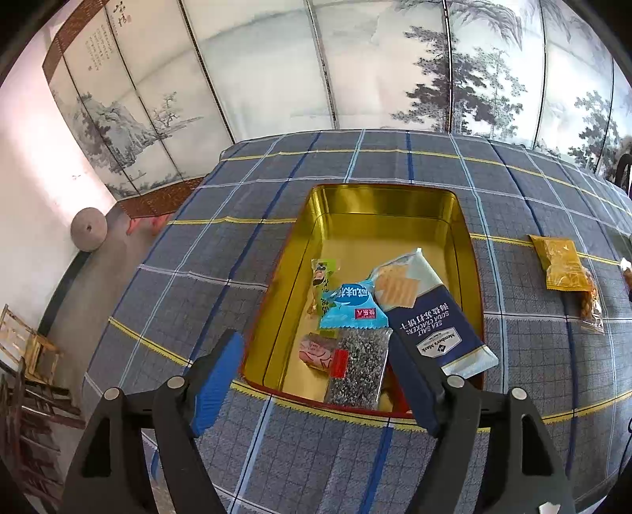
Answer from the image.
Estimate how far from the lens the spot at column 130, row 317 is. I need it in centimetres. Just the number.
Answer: 28
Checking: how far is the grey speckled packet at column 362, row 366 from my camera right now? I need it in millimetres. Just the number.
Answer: 144
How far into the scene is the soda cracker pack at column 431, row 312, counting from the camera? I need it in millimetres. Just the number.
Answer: 156
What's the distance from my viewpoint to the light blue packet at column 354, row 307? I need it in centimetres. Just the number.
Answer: 16
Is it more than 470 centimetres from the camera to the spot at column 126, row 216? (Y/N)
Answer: N.
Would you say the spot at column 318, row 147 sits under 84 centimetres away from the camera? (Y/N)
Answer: Y.
